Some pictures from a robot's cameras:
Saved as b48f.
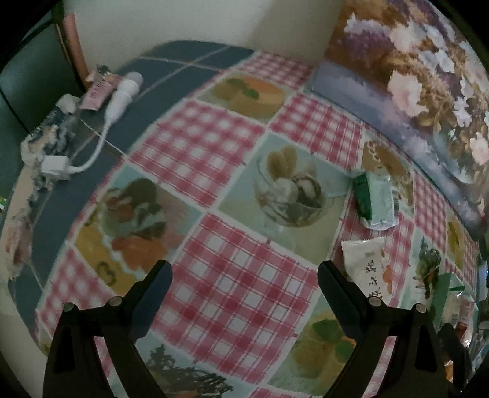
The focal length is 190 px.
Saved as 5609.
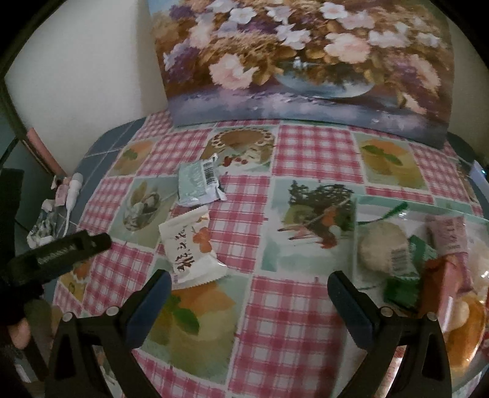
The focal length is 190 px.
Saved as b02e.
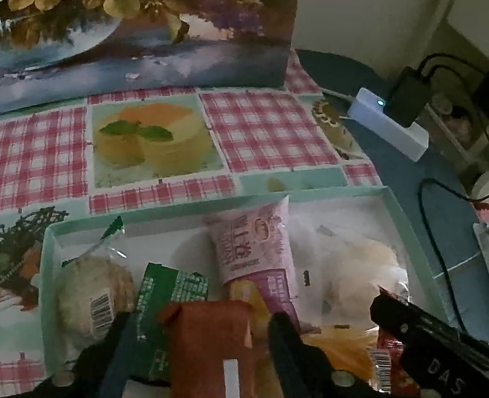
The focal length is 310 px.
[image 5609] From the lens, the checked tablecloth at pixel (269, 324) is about 5.8 in away.
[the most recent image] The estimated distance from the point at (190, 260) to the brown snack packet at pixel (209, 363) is 3.6 in.
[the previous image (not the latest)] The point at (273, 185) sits 8.9 in from the camera.
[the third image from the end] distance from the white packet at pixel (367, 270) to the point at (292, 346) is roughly 3.9 in
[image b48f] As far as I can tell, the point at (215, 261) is 6.1 in from the camera.
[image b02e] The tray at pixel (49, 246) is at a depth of 6.8 in.
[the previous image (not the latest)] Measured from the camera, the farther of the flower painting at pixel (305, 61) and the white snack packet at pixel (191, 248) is the flower painting.
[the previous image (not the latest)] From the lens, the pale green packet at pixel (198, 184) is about 8.5 in away.
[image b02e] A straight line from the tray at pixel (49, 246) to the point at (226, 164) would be 6.5 in long.
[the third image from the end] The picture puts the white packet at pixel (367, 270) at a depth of 5.6 in.
